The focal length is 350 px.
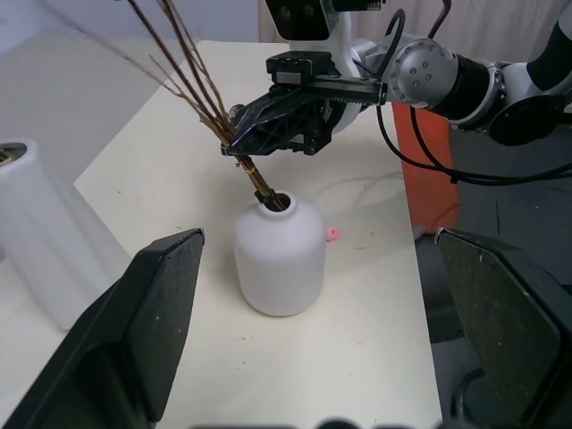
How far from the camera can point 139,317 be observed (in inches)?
2.48

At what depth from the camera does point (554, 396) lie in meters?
0.062

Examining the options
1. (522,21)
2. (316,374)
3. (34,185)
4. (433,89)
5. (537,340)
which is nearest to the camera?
(537,340)

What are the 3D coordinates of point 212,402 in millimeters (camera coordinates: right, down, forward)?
(-51, 128, 238)

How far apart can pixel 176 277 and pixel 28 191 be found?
6.93 inches

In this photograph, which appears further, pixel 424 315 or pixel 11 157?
pixel 424 315

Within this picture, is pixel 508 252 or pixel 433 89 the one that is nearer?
pixel 508 252

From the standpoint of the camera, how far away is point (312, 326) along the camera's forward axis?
10.85 inches

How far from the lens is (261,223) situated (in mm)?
233

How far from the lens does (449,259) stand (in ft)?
0.319

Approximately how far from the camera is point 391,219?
35.6cm

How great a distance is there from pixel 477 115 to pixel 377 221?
5.34 inches

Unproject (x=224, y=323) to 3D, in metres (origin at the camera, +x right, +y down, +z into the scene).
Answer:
(-0.050, 0.085, 0.279)

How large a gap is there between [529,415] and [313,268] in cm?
19.0

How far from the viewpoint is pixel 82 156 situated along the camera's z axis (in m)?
0.439

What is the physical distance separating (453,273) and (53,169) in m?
0.234

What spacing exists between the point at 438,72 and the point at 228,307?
0.266 meters

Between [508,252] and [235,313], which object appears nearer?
[508,252]

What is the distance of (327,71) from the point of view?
235 millimetres

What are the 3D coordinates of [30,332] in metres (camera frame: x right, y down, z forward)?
(-0.203, 0.093, 0.274)

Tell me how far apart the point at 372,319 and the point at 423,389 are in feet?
0.196

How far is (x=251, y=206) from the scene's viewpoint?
24.5 cm

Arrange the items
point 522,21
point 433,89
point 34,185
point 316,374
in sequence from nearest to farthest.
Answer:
1. point 34,185
2. point 316,374
3. point 433,89
4. point 522,21
